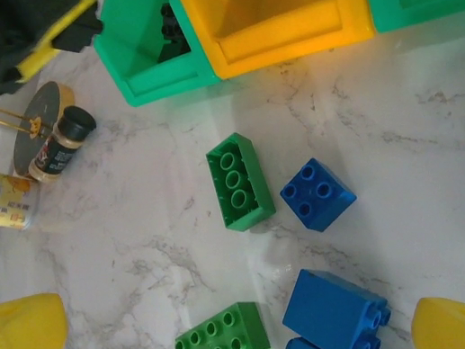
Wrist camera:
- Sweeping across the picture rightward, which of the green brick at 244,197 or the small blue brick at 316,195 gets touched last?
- The small blue brick
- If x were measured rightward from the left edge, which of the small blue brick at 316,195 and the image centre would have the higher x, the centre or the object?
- The object
